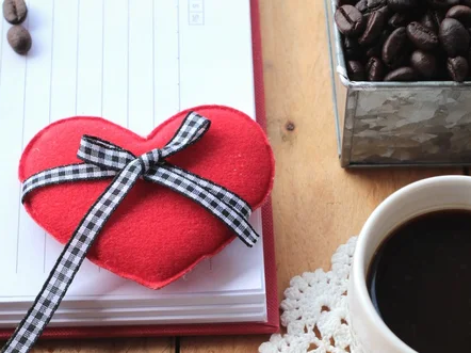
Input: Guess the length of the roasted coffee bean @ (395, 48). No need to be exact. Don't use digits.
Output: twelve millimetres
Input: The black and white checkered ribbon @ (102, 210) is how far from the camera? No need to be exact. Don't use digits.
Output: three hundred sixty-seven millimetres
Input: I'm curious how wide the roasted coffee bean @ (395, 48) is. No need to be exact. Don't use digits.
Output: seven millimetres
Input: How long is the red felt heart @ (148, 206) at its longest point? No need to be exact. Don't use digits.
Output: seventy-five millimetres
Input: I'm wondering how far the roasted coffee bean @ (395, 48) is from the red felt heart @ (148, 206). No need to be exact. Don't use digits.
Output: eighty-seven millimetres
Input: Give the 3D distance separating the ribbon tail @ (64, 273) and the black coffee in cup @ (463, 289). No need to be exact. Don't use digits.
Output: one hundred sixteen millimetres
